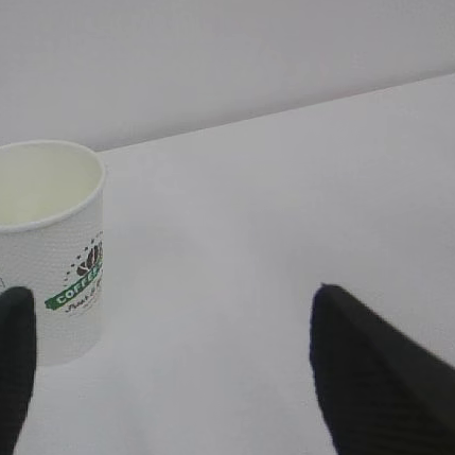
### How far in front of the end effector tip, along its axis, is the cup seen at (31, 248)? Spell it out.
one hundred twenty-seven millimetres

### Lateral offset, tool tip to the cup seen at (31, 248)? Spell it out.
left by sixty-eight millimetres

